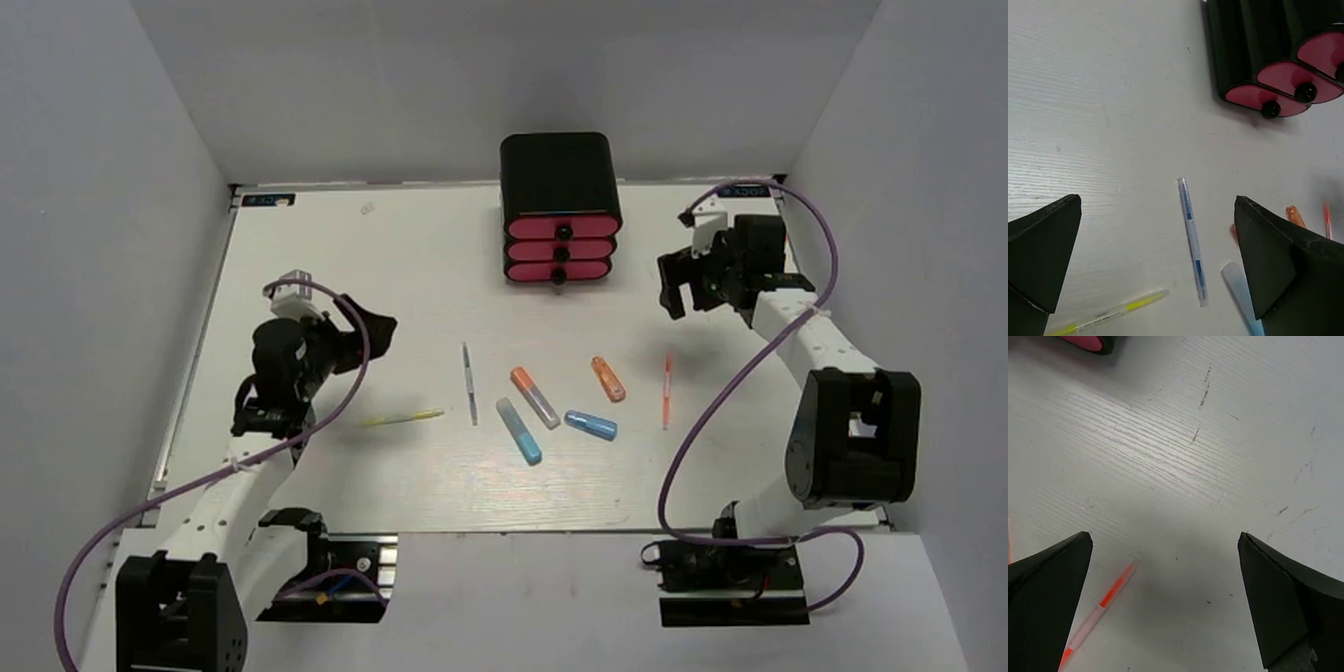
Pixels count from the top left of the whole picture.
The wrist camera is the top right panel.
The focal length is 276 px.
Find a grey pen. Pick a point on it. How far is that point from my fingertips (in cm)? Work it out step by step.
Where the fingertips would meet: pixel (1155, 201), depth: about 14.9 cm
Grey pen: pixel (1192, 238), depth: about 32.9 cm
Forward = object depth - fingertip depth = 32.9 - 14.9 = 18.0 cm
Right of the fingertips: about 3.7 cm
Down from the fingertips: about 6.5 cm
Distance = sqrt(forward^2 + right^2 + down^2) = sqrt(18.0^2 + 3.7^2 + 6.5^2) = 19.5 cm
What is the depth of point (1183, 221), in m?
0.335
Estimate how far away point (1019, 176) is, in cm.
24.5
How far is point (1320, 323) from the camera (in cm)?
7.0
